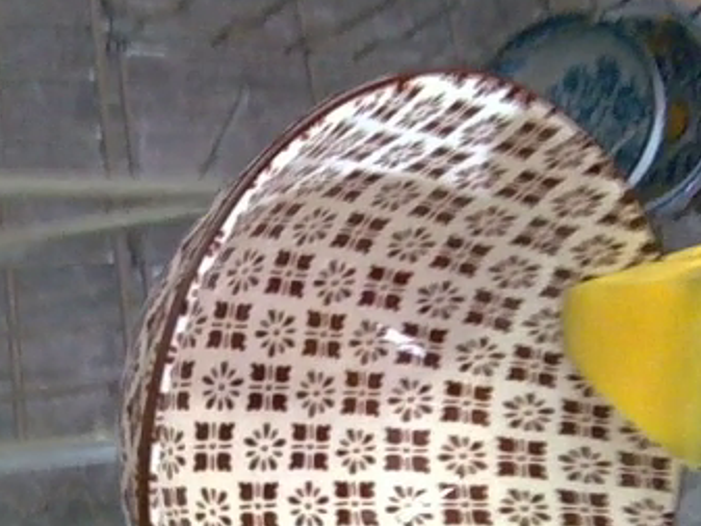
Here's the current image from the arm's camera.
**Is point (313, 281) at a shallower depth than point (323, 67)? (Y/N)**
Y

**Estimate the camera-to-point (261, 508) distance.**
I'd estimate 15 cm.

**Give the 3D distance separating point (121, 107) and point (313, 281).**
roughly 30 cm

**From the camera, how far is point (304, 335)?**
Point (304, 335) sits about 17 cm away.

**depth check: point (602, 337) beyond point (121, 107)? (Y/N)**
N

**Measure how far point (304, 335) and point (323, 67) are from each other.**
About 36 cm apart.

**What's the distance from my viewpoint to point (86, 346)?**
The camera is 37 cm from point (86, 346).

